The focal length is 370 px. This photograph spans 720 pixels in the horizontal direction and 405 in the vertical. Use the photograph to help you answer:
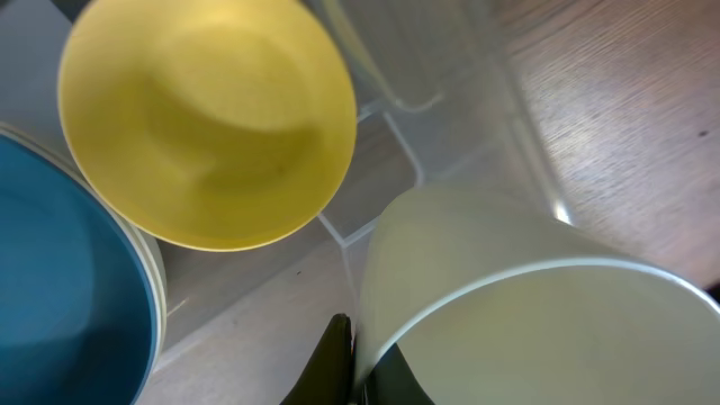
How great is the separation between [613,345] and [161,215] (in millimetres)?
196

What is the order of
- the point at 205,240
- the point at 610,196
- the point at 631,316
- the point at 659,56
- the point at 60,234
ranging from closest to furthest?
the point at 631,316 → the point at 205,240 → the point at 60,234 → the point at 659,56 → the point at 610,196

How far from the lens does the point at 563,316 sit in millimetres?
131

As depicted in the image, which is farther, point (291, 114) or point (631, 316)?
point (291, 114)

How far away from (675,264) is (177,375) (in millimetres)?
436

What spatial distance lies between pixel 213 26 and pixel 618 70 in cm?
26.4

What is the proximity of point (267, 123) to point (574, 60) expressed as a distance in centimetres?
20.7

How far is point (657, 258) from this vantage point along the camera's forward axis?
0.322 m

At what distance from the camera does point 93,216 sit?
0.626 feet

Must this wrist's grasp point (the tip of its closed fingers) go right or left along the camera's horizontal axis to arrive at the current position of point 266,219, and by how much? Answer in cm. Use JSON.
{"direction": "left", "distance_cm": 5.1}

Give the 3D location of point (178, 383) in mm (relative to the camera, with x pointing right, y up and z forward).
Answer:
(-141, -138, 277)

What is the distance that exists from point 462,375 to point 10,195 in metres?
0.239

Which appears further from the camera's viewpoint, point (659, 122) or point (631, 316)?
point (659, 122)

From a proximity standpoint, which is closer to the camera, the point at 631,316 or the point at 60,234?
the point at 631,316

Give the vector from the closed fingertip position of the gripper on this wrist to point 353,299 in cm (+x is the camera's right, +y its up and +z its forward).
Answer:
(-0.5, -4.0, 18.4)

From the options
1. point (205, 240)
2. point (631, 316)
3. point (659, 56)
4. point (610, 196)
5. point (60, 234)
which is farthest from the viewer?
point (610, 196)

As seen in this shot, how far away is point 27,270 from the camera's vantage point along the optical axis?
0.671 ft

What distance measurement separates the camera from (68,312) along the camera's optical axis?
0.214 metres

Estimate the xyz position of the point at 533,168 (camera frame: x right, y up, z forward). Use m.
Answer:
(0.126, 0.026, 0.268)

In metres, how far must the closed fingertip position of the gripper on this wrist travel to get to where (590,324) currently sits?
0.085

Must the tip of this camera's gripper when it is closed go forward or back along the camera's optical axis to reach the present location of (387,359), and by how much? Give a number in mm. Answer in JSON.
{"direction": "back", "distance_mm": 28}

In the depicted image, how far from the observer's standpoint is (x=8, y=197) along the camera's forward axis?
0.191 m

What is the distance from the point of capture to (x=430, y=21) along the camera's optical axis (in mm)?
220

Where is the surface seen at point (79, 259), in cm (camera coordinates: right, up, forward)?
(-16.2, -3.2, 20.7)

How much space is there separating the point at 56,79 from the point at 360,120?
167 mm

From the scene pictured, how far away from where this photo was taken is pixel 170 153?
0.198 metres

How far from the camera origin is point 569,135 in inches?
10.38
